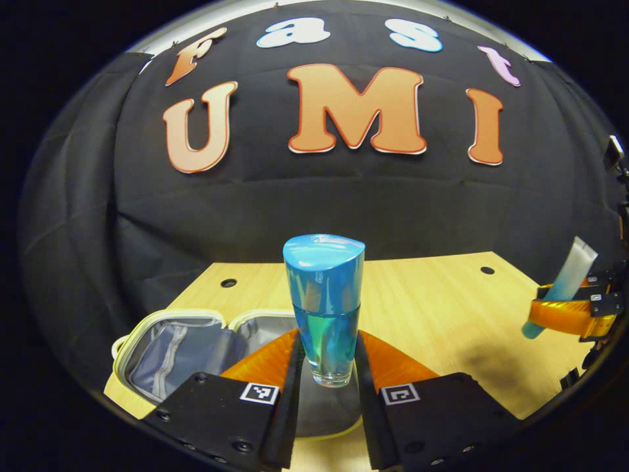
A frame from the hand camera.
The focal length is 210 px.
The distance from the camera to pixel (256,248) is 73.0 cm.
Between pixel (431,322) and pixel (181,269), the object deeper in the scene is pixel (181,269).
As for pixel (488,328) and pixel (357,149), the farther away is pixel (357,149).
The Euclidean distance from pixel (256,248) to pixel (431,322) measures 61.2 cm.
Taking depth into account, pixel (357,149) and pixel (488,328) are 64.9 cm apart.
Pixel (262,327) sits 41.9 cm from the camera.
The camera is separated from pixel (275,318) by 41.6 cm.
